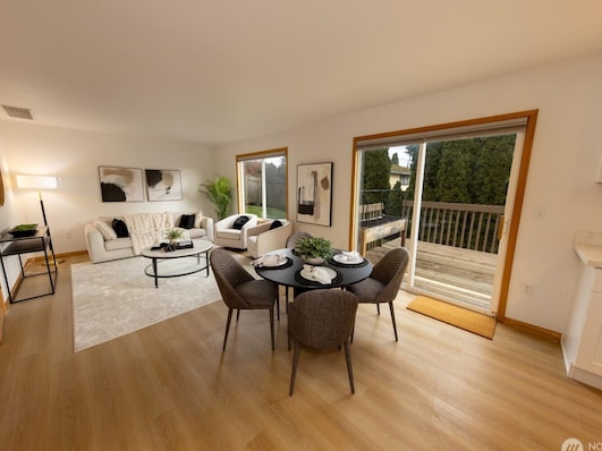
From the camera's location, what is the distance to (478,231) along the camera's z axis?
359 cm

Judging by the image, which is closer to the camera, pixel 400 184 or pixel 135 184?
pixel 400 184

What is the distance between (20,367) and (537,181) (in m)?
4.61

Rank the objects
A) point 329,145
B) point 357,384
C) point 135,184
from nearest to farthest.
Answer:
point 357,384 < point 329,145 < point 135,184

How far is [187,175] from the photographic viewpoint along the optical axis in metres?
5.97

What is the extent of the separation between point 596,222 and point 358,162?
7.78ft

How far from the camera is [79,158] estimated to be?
15.1 feet

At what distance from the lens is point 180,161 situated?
5.82 metres

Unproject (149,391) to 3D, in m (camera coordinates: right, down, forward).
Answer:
(-1.05, 1.15, 1.70)

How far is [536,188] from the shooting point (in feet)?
7.20

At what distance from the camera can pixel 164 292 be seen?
3.15 m

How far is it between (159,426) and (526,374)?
261 centimetres

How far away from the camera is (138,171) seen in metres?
5.24

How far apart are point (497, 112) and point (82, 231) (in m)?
6.75

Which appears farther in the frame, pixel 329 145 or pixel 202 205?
pixel 202 205

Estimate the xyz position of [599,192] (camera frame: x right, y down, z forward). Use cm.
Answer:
(244, -28, 194)

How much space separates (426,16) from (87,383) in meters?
3.37

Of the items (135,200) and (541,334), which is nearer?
(541,334)

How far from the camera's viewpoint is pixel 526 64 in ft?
6.67

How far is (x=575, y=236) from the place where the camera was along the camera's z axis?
2.06m

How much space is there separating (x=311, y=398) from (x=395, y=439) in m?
0.54

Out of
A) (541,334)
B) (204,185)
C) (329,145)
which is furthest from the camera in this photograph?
(204,185)

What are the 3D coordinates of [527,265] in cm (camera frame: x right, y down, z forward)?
(219, 39, 231)
